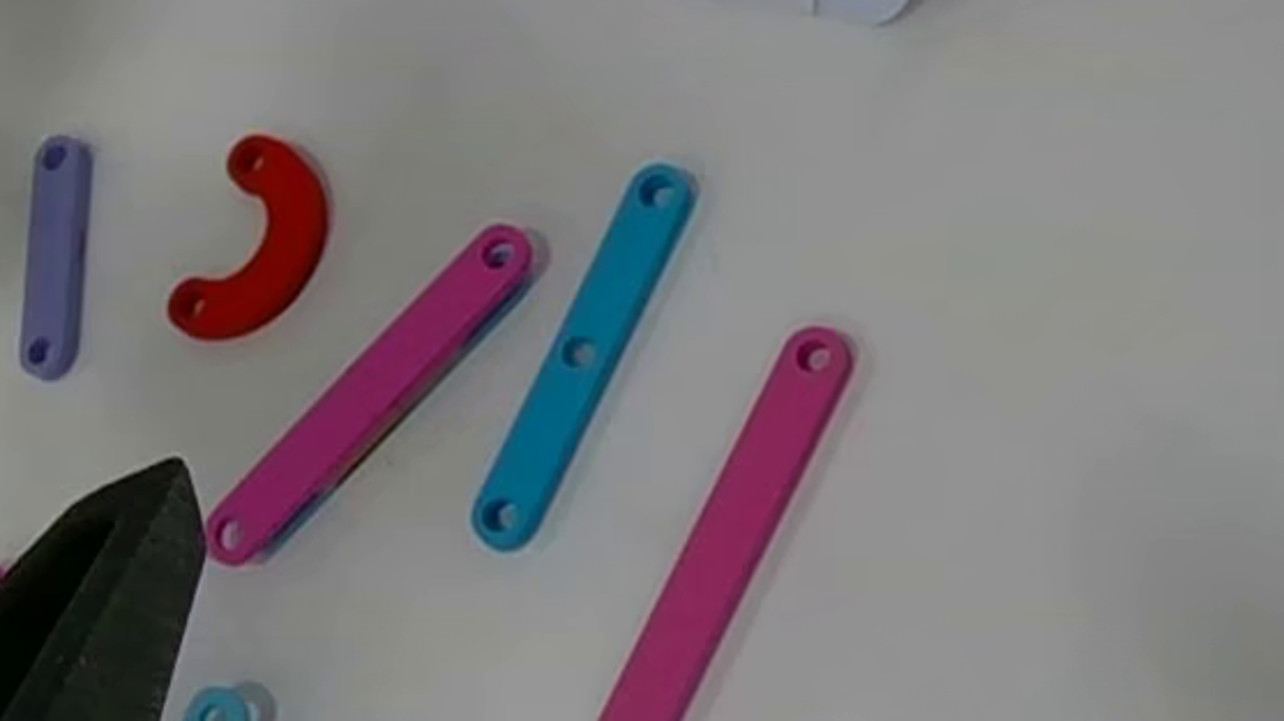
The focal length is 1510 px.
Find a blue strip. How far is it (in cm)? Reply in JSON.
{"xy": [655, 208], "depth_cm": 42.4}
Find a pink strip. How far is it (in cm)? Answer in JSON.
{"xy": [807, 381], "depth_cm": 39.5}
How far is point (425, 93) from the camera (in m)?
0.472
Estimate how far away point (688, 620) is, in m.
0.389
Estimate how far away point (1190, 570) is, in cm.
35.7
